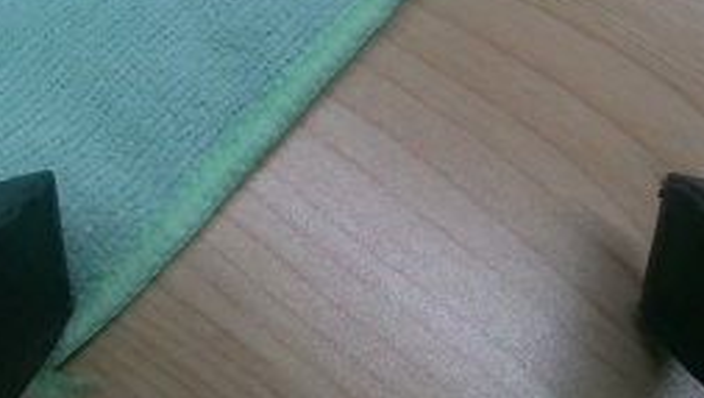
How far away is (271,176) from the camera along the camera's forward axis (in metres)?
0.105

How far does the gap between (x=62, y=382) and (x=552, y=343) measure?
0.251ft

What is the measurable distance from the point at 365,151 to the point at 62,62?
0.060 meters

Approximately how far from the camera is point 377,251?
0.335ft

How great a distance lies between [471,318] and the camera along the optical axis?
0.100 m

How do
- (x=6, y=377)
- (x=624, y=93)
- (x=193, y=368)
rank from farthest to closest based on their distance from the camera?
(x=624, y=93) > (x=193, y=368) > (x=6, y=377)

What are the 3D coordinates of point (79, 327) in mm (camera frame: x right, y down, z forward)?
(-43, 20, 94)

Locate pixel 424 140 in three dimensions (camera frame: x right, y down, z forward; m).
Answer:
(0.013, -0.011, 0.110)

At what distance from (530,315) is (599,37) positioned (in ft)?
0.187

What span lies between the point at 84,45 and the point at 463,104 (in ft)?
0.239

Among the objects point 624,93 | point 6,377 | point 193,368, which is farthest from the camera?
point 624,93

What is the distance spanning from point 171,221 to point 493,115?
0.061 meters

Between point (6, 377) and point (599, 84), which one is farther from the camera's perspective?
point (599, 84)

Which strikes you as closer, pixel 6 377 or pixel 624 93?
pixel 6 377

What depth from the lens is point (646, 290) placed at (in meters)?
0.095

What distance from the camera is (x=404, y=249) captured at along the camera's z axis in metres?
0.103

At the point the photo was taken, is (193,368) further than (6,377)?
Yes

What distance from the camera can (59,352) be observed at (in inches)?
3.64

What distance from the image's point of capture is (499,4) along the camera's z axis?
0.121 m

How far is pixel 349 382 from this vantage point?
0.312 ft

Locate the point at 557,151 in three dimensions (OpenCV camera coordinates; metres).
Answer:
(0.036, -0.009, 0.111)

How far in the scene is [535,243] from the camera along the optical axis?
105mm
